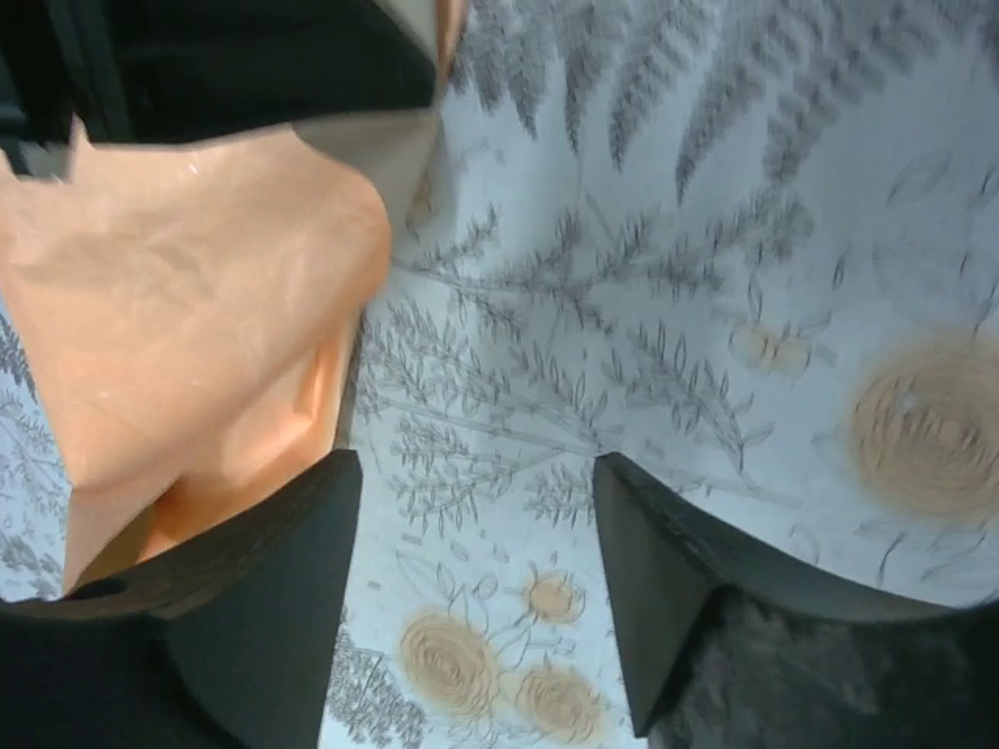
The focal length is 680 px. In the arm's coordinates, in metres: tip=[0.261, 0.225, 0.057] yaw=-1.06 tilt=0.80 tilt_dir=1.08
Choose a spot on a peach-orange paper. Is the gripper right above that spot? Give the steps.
Peach-orange paper: pixel (189, 264)
Spot straight below the gripper: (567, 408)
Offset right in the image ≈ -0.113 m
Offset up in the image ≈ 0.042 m
Image right, in the arm's axes = (cos(yaw), sin(yaw)) = (cos(-1.06), sin(-1.06)) = (0.489, -0.872)
Image up, in the arm's axes = (-sin(yaw), cos(yaw)) = (0.872, 0.489)
Move = offset right × image right + offset up × image up = -0.113 × (0.489, -0.872) + 0.042 × (0.872, 0.489) = (-0.019, 0.119) m
Goal = tip + move = (0.261, 0.225) + (-0.019, 0.119) = (0.242, 0.344) m
Length of the move = √((-0.019)² + 0.119²) = 0.121 m
Lined up (within 0.02 m)? 0.121 ≥ 0.02, so no
